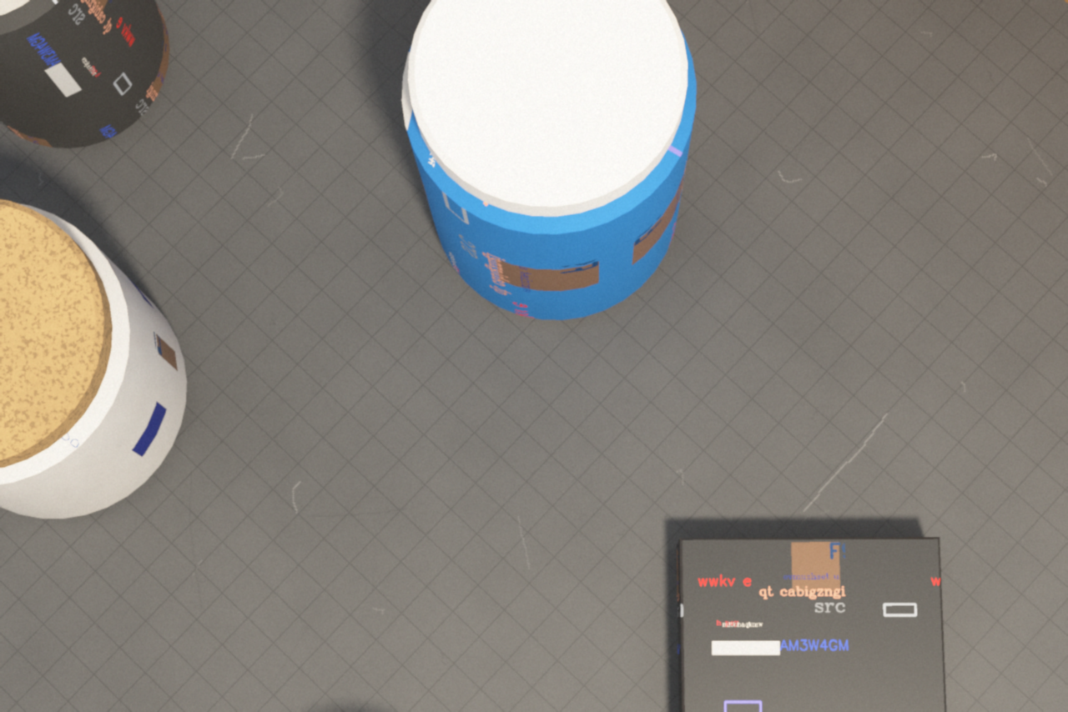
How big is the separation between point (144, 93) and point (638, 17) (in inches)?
8.46

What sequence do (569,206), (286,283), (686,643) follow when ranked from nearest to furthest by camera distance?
(569,206)
(686,643)
(286,283)

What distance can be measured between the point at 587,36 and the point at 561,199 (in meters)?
0.05

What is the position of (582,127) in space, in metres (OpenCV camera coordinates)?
(0.014, -0.064, 0.564)

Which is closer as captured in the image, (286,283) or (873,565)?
(873,565)

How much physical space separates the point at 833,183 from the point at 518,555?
0.17 meters

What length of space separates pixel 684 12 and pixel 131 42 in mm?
198

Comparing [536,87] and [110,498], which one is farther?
[110,498]

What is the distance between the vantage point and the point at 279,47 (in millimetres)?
725

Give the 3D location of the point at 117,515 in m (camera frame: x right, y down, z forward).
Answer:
(-0.145, 0.056, 0.693)

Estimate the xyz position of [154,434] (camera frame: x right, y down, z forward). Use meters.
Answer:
(-0.126, 0.026, 0.664)

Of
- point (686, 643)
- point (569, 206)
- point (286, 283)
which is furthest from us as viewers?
point (286, 283)

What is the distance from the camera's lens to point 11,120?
68.9cm

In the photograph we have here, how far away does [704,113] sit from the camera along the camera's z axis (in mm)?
715

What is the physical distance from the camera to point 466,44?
1.868ft

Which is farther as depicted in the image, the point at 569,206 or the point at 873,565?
the point at 873,565

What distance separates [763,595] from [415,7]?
248mm

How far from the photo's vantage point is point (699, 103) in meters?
0.72

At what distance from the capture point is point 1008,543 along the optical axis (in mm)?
683

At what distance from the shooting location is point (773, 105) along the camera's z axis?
71.5 cm

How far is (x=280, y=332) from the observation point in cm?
70.4

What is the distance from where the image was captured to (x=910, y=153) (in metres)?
0.71

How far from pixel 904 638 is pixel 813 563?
0.04 meters
